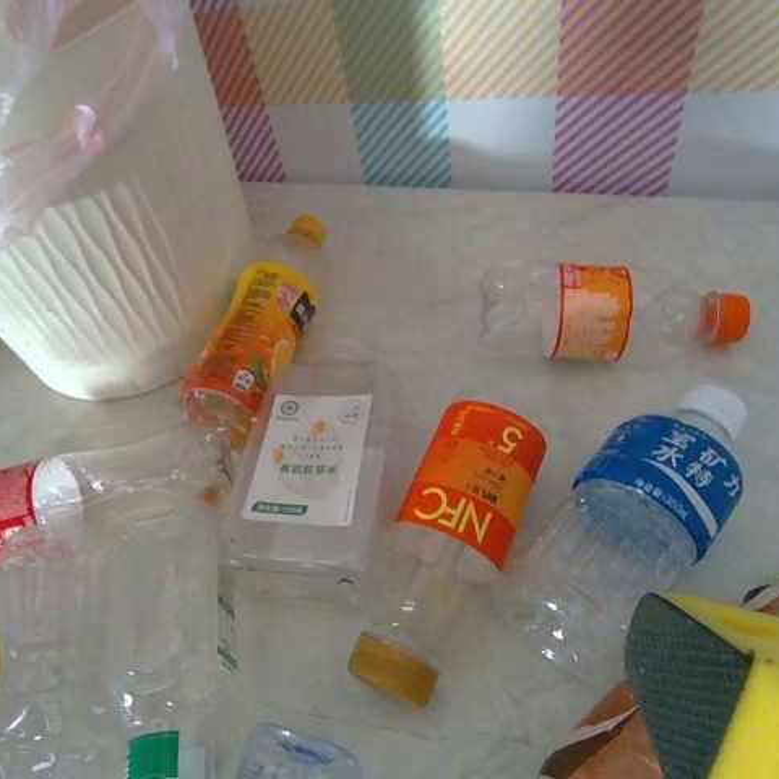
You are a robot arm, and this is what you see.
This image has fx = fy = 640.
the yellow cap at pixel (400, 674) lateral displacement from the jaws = 4 cm right
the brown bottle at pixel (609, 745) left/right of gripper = Right
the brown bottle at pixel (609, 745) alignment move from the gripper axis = 11 cm right, then 14 cm down
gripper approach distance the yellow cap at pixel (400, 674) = 13 cm
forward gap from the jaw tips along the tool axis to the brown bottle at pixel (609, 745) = 8 cm
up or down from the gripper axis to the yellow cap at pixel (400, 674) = Down
